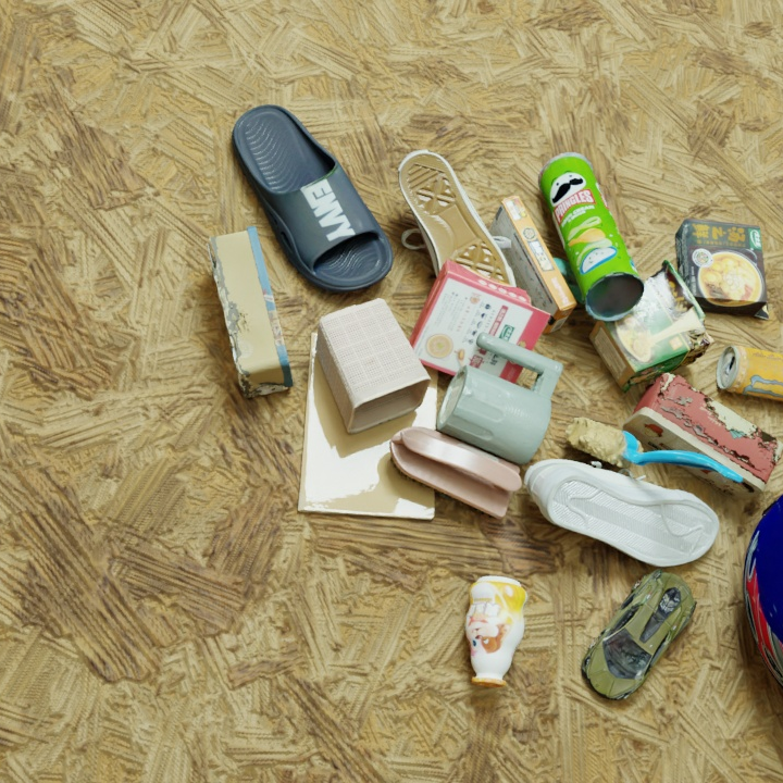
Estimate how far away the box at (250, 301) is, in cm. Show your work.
Edge pixels: (231, 233), (269, 394)
True size parallel to the image plane: about 17.9 cm
Size in pixels = sqrt((269 - 231)^2 + (394 - 233)^2) = 165 px
Focal length: about 1000 px
Depth = focal length * true size / size in pixels = 1000 * 17.9 / 165 = 108.5 cm
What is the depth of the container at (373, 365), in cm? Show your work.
Edge pixels: (347, 307), (393, 419)
True size parallel to the image plane: about 13.1 cm
Size in pixels = sqrt((393 - 347)^2 + (419 - 307)^2) = 121 px
Depth = focal length * true size / size in pixels = 1000 * 13.1 / 121 = 108.3 cm
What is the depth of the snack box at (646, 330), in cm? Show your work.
Edge pixels: (604, 363), (696, 299)
True size parallel to the image plane: about 13.3 cm
Size in pixels = sqrt((696 - 604)^2 + (363 - 299)^2) = 112 px
Depth = focal length * true size / size in pixels = 1000 * 13.3 / 112 = 118.8 cm
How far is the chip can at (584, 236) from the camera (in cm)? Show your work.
Edge pixels: (552, 158), (623, 317)
True size parallel to the image plane: about 20.6 cm
Size in pixels = sqrt((623 - 552)^2 + (317 - 158)^2) = 174 px
Depth = focal length * true size / size in pixels = 1000 * 20.6 / 174 = 118.4 cm
